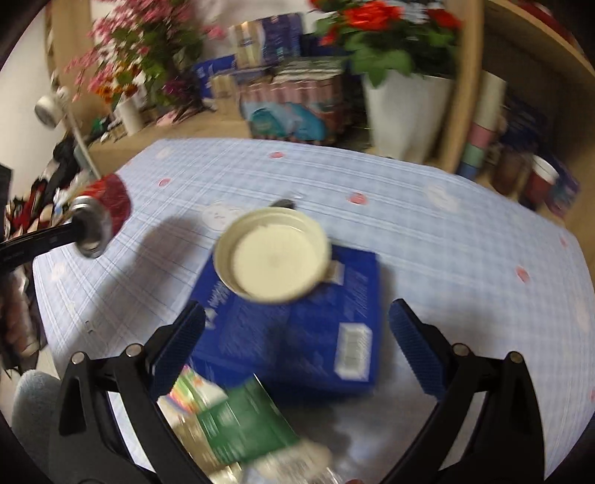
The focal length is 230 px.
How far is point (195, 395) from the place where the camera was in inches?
5.74

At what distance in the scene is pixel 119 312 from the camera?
20.5cm

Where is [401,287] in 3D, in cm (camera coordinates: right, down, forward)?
(10.4, 4.8, 21.0)

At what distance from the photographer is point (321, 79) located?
13.46 inches

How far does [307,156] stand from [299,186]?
0.093 m

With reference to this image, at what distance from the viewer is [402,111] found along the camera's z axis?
0.317 m

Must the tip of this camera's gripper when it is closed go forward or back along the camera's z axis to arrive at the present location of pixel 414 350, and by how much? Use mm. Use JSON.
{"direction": "back", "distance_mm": 52}

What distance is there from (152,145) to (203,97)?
0.359 meters

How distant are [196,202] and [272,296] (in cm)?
23.7

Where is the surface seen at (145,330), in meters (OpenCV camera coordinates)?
(-0.163, 0.098, 0.192)

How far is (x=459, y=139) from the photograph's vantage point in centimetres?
28.0

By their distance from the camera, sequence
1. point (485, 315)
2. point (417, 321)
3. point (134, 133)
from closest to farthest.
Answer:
point (417, 321)
point (485, 315)
point (134, 133)

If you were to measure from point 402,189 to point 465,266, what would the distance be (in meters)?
0.148

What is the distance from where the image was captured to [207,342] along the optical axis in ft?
0.478

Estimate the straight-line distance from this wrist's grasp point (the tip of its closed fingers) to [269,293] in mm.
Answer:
43

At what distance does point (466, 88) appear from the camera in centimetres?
21.5

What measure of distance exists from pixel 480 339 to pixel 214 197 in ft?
1.277

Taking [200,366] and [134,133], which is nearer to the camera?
[200,366]

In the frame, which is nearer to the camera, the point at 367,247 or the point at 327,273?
the point at 327,273

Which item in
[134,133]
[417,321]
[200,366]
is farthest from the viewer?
[134,133]

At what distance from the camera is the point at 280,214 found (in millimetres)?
209

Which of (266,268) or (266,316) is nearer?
(266,316)

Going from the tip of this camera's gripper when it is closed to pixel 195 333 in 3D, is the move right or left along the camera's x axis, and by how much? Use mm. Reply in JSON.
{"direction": "left", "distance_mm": 50}

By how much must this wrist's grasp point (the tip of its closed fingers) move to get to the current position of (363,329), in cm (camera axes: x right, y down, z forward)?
(4.5, 2.7, 1.8)

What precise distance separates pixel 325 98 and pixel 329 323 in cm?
38.4

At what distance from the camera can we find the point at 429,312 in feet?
0.615

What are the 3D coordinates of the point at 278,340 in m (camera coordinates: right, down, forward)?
(-0.013, 0.070, 0.148)
